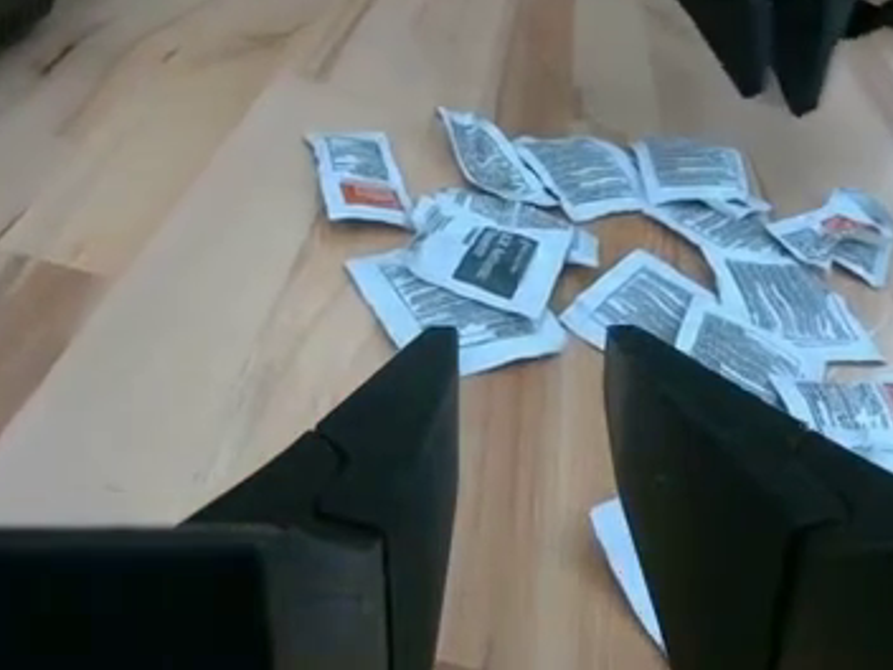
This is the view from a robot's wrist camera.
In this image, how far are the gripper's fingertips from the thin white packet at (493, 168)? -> 21.9 centimetres.
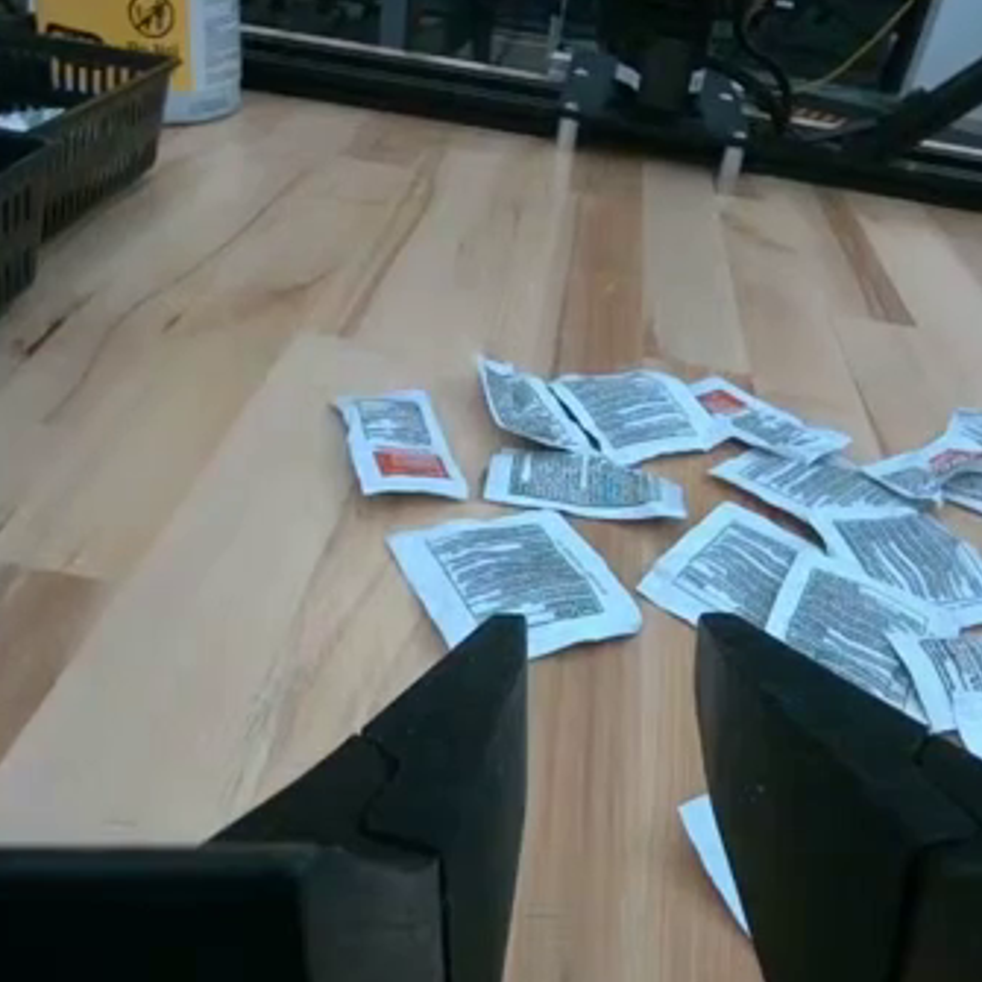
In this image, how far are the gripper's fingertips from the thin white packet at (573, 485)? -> 18.7 centimetres.
